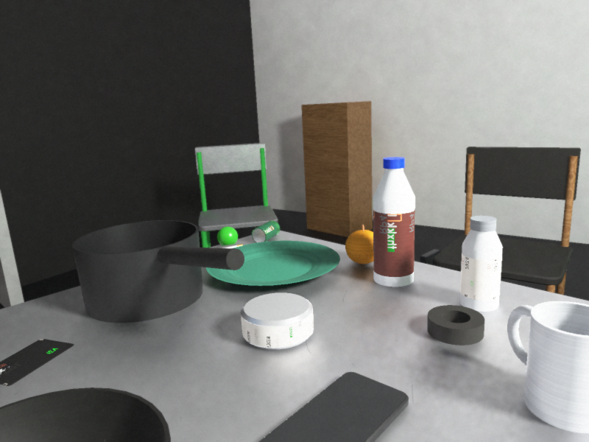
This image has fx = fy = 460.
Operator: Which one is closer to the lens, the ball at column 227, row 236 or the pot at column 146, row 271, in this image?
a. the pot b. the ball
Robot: a
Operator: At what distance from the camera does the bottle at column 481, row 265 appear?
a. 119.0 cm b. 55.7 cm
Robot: b
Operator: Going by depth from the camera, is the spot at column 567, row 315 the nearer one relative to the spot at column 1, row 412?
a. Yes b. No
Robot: b
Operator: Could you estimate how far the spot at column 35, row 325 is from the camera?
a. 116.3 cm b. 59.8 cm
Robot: b
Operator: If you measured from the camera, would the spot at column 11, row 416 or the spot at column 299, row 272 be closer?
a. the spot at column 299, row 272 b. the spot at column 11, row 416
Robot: b
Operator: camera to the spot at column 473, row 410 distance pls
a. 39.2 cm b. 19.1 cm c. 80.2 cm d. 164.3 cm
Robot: a
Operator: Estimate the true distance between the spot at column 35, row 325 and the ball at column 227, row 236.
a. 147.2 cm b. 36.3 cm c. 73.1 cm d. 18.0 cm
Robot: b
